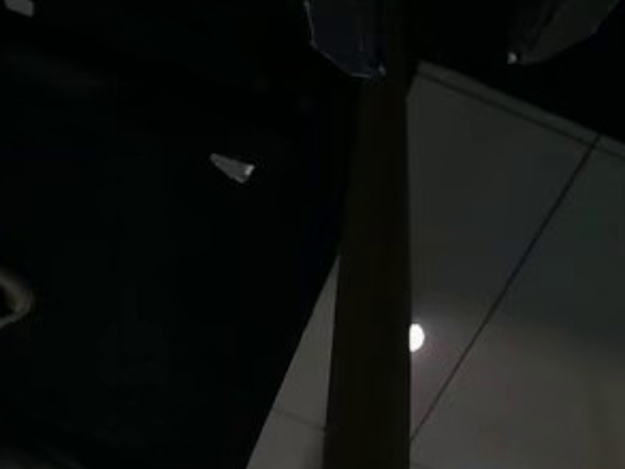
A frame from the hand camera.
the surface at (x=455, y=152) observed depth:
87.9cm
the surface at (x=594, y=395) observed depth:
104.0cm
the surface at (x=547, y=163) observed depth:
86.2cm
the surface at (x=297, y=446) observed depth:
121.9cm
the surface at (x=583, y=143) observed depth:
84.0cm
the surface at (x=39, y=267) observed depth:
111.8cm
